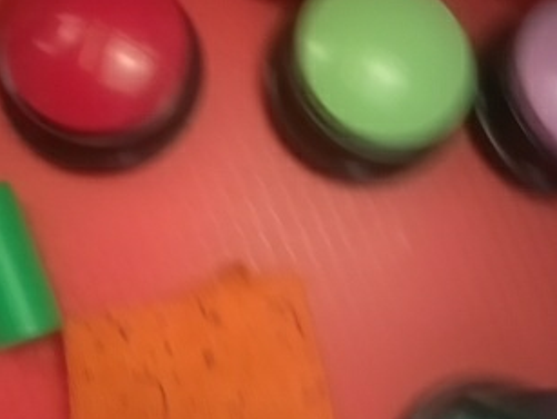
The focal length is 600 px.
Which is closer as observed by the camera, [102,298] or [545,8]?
[102,298]

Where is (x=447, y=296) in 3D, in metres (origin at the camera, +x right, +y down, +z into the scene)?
(0.074, 0.038, 0.269)

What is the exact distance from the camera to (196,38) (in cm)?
24.8

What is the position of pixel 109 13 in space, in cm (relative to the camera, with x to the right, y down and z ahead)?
(-6.3, -7.4, 22.6)

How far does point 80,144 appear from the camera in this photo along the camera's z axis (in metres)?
0.230

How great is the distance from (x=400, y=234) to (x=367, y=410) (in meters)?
0.077

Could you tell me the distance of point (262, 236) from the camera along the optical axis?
25.7 cm

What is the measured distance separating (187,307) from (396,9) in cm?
14.6

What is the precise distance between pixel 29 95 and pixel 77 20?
33 mm

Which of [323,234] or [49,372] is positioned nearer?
[49,372]

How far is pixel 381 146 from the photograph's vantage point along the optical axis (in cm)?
24.8

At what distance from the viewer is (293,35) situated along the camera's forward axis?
25.2 cm

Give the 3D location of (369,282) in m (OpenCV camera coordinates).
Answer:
(0.039, 0.031, 0.263)

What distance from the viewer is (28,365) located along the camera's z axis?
226 mm

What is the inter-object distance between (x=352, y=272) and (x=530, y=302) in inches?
3.30

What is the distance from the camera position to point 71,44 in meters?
0.220

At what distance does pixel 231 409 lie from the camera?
0.221 meters

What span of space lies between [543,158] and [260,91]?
12.4 centimetres

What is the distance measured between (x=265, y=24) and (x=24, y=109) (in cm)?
11.4

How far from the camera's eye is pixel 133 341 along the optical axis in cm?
21.7

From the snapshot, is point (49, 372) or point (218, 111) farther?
point (218, 111)
